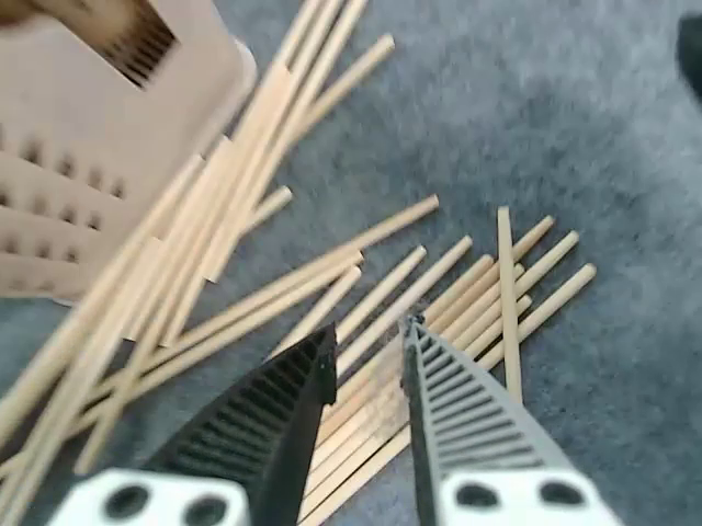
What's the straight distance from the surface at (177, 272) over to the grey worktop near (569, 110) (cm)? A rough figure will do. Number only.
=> 18
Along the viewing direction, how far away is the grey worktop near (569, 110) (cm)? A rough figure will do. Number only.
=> 21
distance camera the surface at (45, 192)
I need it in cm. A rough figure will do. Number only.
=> 16
